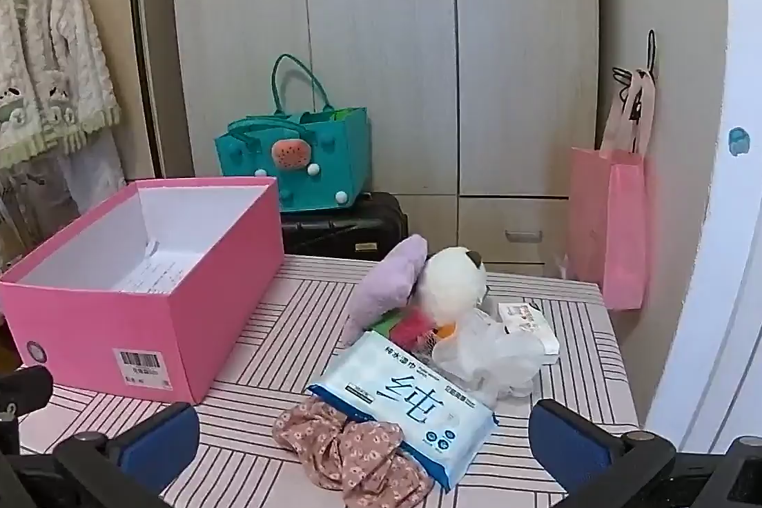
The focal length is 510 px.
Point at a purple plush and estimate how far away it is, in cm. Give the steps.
Position in the image: (388, 288)
Edge pixels: (340, 337), (427, 247)
Apparent size = √((427 - 340)² + (337 - 247)²) = 125 px
True size ≈ 11.6 cm
Depth = focal length × true size / apparent size = 510 × 11.6 / 125 = 47.3 cm
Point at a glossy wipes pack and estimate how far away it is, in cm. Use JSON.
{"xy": [409, 398], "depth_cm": 36.0}
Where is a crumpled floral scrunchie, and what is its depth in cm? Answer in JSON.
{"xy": [354, 453], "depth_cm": 32.2}
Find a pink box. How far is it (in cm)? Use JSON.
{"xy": [147, 322], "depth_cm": 37.2}
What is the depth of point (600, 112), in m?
1.141
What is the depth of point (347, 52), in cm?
114.3
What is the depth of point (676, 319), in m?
0.663
